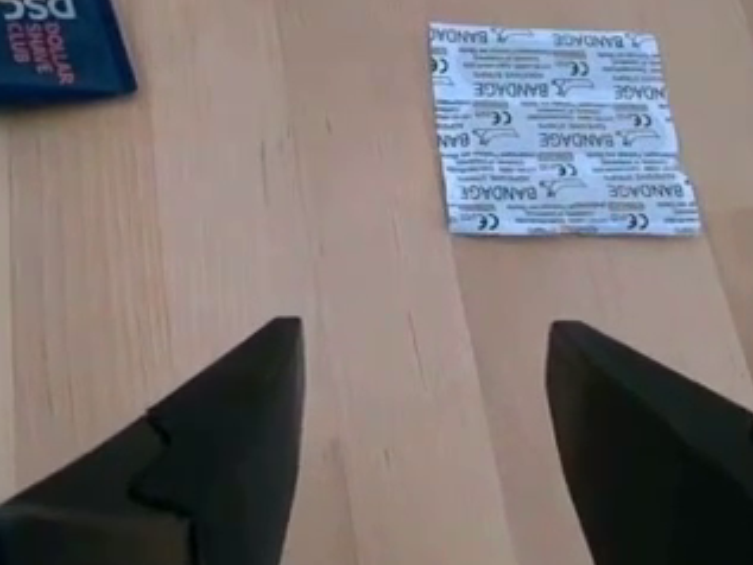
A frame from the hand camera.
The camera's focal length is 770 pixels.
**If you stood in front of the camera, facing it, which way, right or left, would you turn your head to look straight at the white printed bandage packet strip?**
left

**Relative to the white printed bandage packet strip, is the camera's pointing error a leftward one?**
yes

